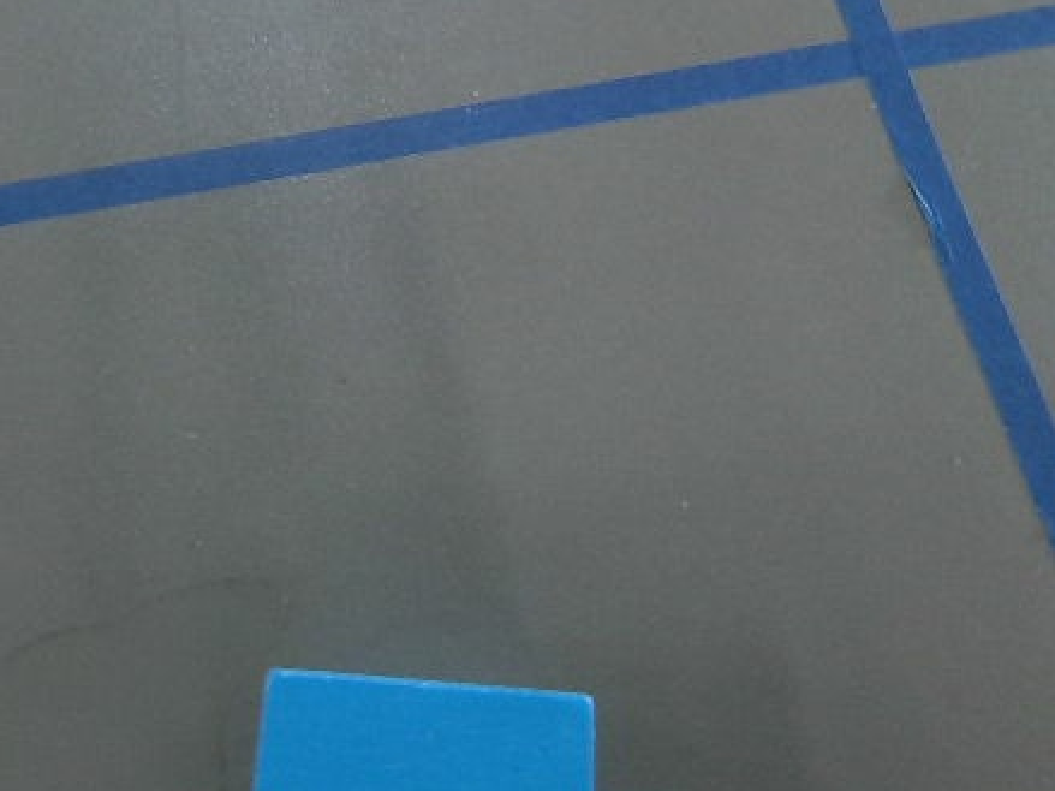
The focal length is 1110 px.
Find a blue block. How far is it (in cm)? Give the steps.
Position in the image: (378, 768)
Opposite edges: (258, 764), (592, 764)
Span in pixels = 592 - 258 = 334 px
Real span ≈ 4.6 cm
Distance from the camera = focal length × real span / span in pixels = 1110 × 4.6 / 334 = 15.3 cm
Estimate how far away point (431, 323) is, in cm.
23.3
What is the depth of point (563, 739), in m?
0.152
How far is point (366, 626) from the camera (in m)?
0.212
